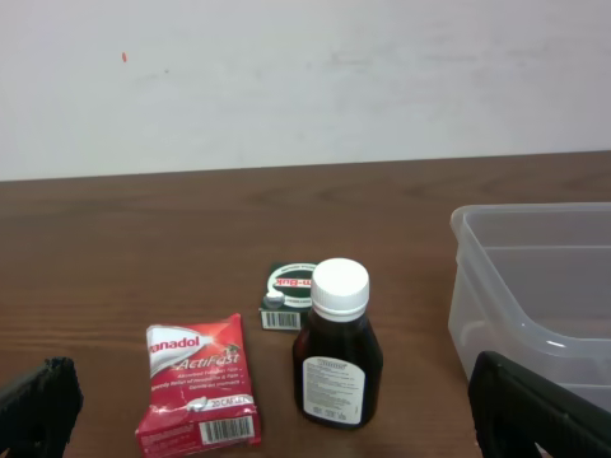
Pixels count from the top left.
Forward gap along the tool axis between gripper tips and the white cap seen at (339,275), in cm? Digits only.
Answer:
11.1
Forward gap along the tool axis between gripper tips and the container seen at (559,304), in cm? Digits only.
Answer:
19.4
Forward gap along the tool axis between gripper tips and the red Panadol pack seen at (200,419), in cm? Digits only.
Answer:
9.4
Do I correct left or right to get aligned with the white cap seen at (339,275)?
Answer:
right
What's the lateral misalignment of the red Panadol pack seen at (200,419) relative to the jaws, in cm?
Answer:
3.6 left
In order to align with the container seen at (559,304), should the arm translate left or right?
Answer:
right
